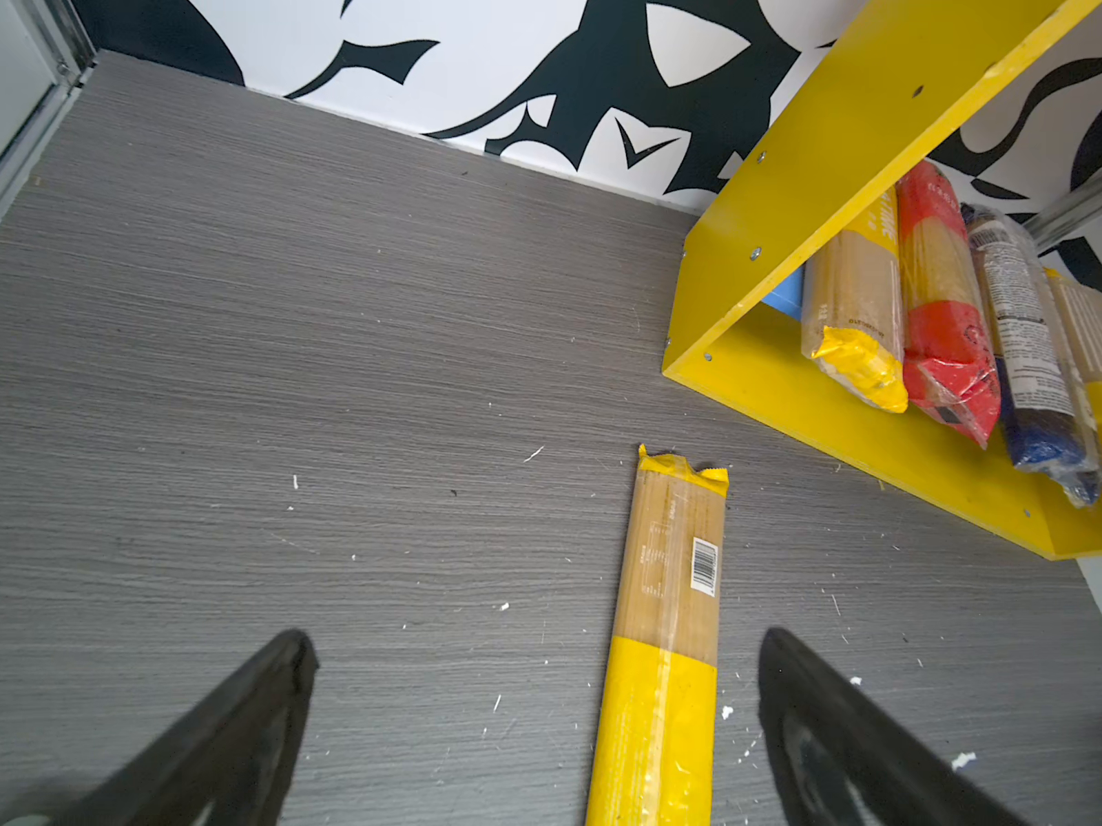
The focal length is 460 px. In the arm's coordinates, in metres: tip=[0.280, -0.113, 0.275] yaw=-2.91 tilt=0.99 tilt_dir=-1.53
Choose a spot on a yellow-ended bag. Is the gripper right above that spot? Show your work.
Yellow-ended bag: pixel (666, 644)
Spot straight below the gripper: (418, 662)
Offset right in the image ≈ 0.177 m
Offset up in the image ≈ 0.011 m
Image right, in the arm's axes = (cos(yaw), sin(yaw)) = (cos(-2.91), sin(-2.91)) = (-0.973, -0.230)
Image up, in the arm's axes = (-sin(yaw), cos(yaw)) = (0.230, -0.973)
Move = offset right × image right + offset up × image up = 0.177 × (-0.973, -0.230) + 0.011 × (0.230, -0.973) = (-0.170, -0.051) m
Goal = tip + move = (0.280, -0.113) + (-0.170, -0.051) = (0.110, -0.164) m
Distance to move = √((-0.170)² + (-0.051)²) = 0.177 m
Lined up (within 0.02 m)? 0.177 ≥ 0.02, so no
